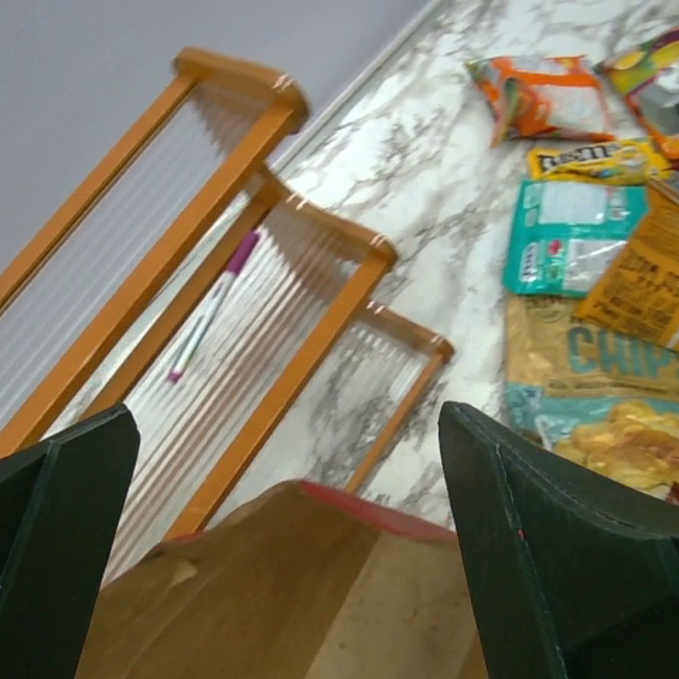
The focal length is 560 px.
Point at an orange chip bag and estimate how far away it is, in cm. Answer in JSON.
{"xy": [539, 95], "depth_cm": 57.7}
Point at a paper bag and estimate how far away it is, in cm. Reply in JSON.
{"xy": [318, 583], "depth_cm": 44.6}
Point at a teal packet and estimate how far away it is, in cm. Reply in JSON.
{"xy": [570, 225], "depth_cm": 52.6}
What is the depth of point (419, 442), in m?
0.516
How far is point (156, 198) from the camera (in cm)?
34.0
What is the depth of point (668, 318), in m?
0.466
